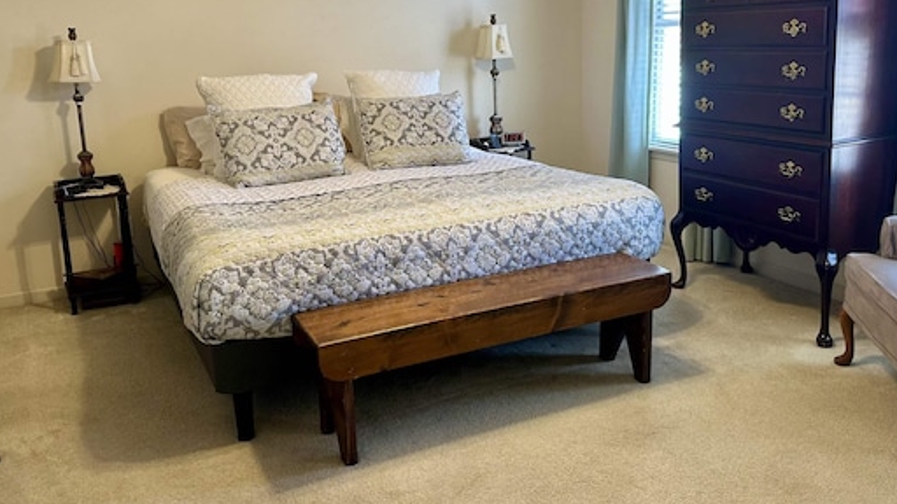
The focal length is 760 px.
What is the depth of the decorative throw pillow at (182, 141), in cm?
418.8
